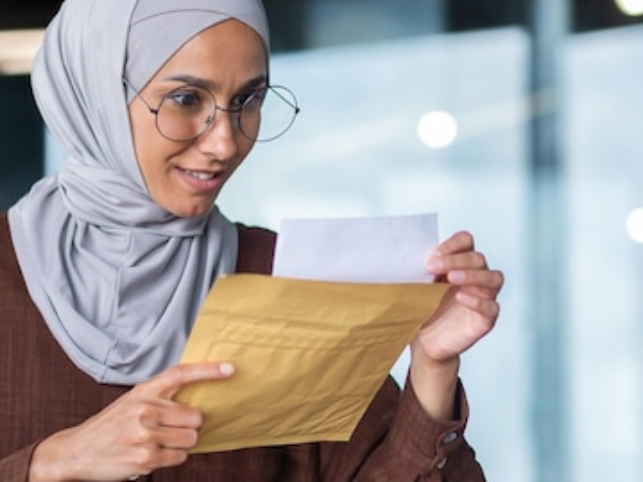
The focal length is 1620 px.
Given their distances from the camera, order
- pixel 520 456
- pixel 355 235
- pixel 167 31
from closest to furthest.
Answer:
pixel 355 235 → pixel 167 31 → pixel 520 456

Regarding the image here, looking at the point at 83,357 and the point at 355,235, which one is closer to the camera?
the point at 355,235

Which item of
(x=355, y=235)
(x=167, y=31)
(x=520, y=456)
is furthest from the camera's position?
(x=520, y=456)

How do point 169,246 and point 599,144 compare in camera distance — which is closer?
point 169,246

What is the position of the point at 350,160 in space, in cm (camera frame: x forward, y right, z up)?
(455, 8, 23)

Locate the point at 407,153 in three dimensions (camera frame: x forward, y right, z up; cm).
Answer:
(452, 24, 24)

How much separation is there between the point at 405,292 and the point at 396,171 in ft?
10.5

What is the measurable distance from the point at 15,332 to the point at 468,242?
51 cm

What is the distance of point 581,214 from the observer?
4.47 meters

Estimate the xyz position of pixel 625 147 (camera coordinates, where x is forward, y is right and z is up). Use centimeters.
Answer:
(447, 83, 25)

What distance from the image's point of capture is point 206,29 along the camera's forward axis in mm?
1664

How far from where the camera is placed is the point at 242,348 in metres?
1.29

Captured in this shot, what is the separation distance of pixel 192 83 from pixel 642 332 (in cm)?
299

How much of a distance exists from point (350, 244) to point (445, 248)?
16 cm

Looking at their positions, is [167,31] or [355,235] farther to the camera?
[167,31]

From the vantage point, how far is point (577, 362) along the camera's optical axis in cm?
445

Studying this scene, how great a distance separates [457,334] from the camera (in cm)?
156

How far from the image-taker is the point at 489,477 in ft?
14.6

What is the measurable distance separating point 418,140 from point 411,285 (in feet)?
10.6

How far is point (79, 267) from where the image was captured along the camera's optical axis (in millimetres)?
1747

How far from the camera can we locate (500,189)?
4.49 meters

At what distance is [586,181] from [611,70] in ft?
1.02

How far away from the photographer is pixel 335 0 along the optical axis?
4597 mm
